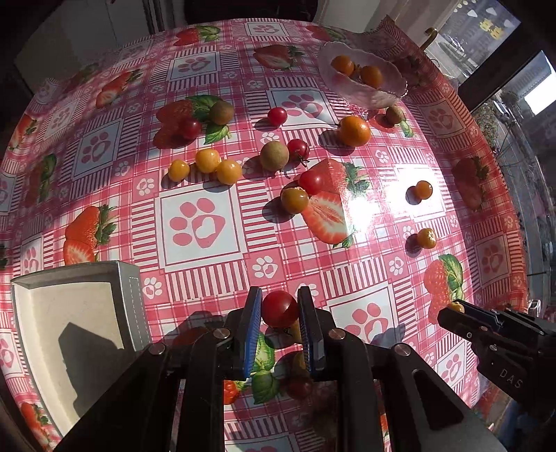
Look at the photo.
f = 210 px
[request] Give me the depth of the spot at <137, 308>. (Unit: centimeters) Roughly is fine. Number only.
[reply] 13
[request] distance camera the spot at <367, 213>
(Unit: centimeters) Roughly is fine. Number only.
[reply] 20
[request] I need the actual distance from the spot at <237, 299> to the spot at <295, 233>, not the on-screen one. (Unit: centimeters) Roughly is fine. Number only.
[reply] 7
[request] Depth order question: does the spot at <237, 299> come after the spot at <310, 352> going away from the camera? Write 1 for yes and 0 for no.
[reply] 1
